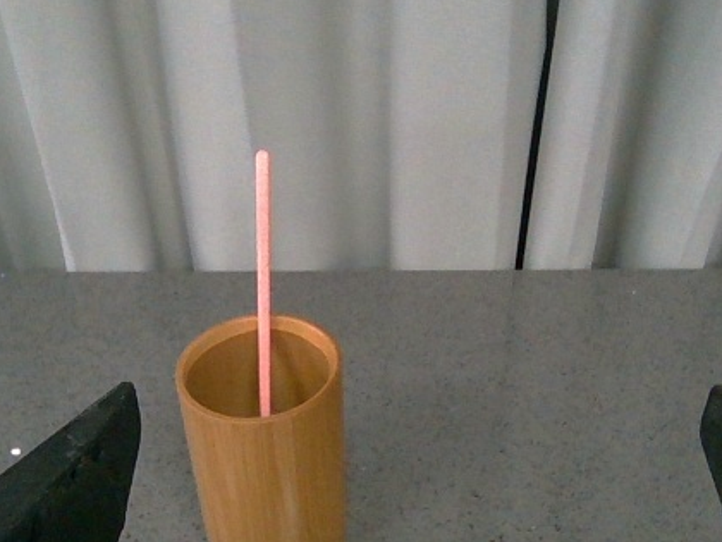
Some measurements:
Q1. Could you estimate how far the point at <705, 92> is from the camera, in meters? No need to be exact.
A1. The depth is 0.57 m.

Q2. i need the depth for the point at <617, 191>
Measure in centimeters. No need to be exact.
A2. I'd estimate 65 cm.

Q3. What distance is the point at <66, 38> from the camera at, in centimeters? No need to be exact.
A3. Depth: 53 cm.

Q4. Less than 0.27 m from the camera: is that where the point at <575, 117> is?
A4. No.

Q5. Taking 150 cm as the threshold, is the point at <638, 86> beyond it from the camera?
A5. No.

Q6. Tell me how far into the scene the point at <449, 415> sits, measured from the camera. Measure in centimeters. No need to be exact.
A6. Its depth is about 49 cm.

